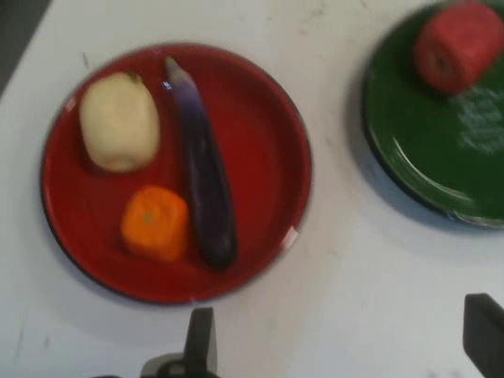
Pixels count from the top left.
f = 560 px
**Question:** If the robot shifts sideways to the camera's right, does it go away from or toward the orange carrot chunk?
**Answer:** away from

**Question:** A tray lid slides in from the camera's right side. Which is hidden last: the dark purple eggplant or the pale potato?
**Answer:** the pale potato

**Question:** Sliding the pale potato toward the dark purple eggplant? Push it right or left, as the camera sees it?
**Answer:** right

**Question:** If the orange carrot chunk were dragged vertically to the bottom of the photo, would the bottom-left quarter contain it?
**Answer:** yes

